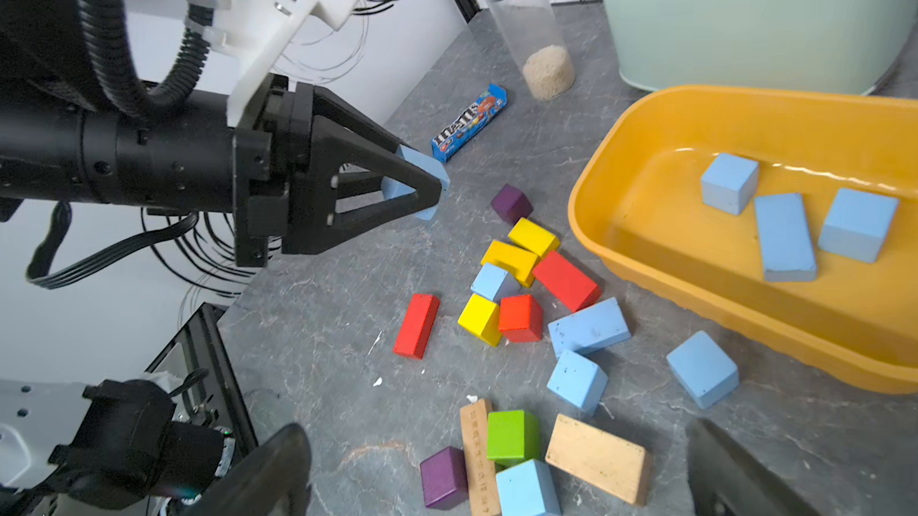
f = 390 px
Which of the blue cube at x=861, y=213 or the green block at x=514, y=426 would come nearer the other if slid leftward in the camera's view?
the blue cube
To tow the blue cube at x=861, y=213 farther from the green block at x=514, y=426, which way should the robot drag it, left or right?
right
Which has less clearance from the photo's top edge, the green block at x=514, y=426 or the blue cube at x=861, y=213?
the blue cube
